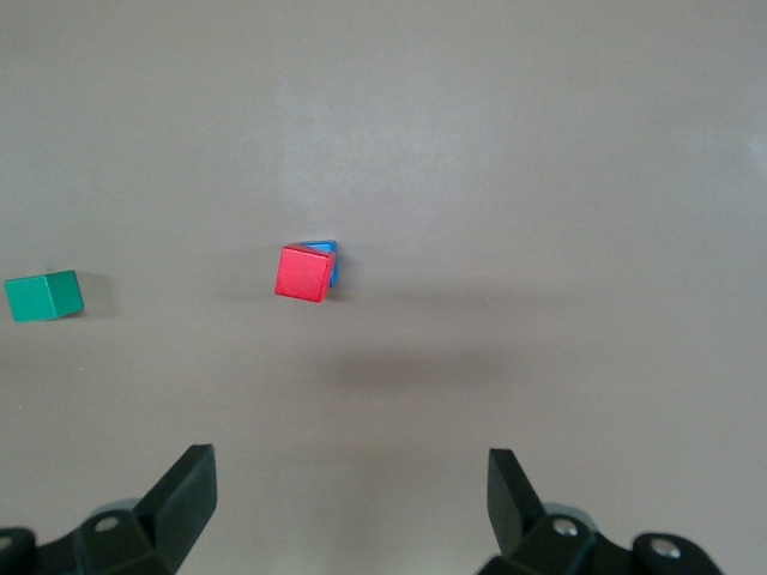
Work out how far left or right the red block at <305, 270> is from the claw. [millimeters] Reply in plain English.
The lateral shift required before the jaws line up with the red block at <305, 270> is 67 mm to the left.
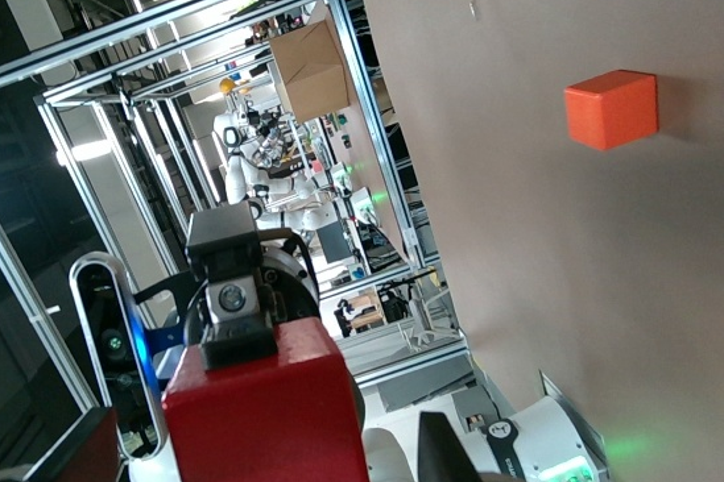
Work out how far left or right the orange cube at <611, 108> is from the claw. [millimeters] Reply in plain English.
The lateral shift required before the jaws line up with the orange cube at <611, 108> is 259 mm to the right.
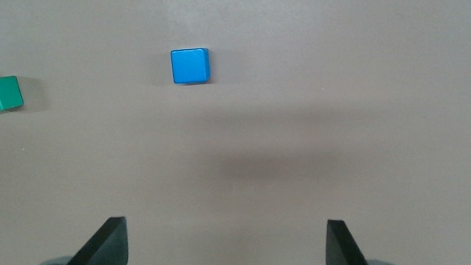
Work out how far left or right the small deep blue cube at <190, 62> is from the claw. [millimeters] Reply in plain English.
The lateral shift required before the jaws line up with the small deep blue cube at <190, 62> is 77 mm to the left.
